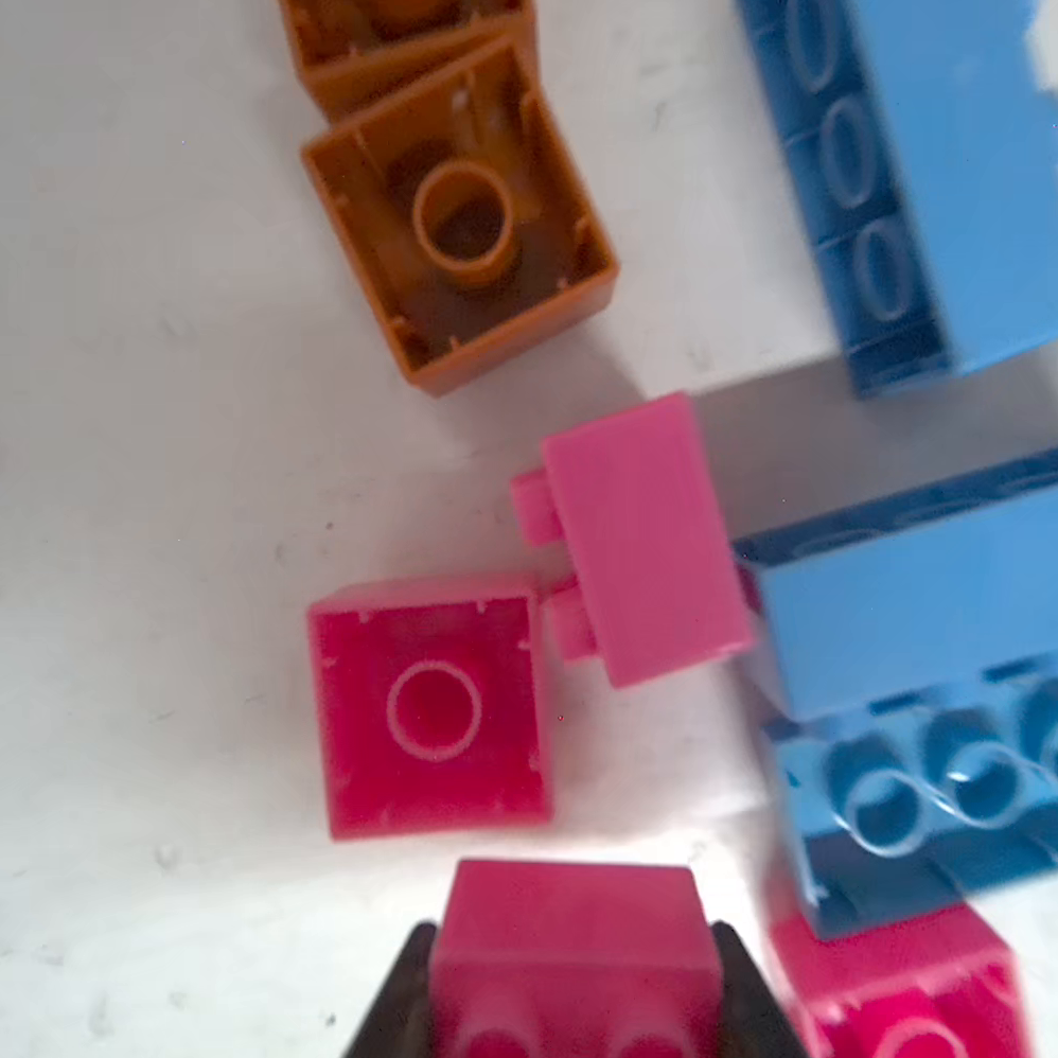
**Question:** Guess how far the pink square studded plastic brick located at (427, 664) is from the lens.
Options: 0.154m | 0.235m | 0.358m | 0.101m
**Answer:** 0.101m

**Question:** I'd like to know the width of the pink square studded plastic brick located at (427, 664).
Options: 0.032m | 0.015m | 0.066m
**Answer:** 0.032m

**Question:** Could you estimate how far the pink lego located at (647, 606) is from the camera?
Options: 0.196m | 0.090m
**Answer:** 0.090m

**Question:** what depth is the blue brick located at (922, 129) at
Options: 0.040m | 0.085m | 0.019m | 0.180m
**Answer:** 0.085m

